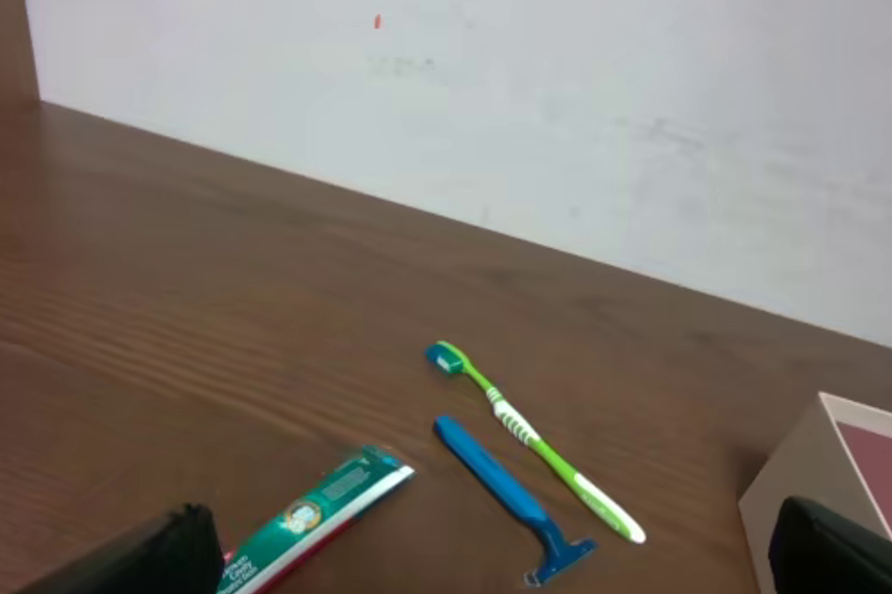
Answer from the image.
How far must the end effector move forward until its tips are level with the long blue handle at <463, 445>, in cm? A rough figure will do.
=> Approx. 20 centimetres.
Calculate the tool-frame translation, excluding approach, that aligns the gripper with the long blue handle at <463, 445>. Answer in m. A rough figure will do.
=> Move the gripper 0.01 metres left and 0.13 metres down.
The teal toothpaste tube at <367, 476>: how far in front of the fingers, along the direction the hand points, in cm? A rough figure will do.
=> Close to 16 centimetres.
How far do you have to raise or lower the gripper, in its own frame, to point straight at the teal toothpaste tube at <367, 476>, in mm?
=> You'd move 127 millimetres down.
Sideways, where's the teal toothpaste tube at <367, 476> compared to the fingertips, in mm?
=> About 58 millimetres left.
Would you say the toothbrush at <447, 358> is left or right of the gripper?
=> I'm going with left.
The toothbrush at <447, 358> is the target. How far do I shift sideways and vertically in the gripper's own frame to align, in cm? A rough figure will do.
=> The alignment correction needed for the toothbrush at <447, 358> in the tool frame is 2 centimetres left and 12 centimetres down.
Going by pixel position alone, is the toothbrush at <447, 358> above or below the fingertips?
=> In the photo, the toothbrush at <447, 358> is above the fingertips.
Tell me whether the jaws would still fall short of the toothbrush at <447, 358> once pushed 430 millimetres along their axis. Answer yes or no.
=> No.
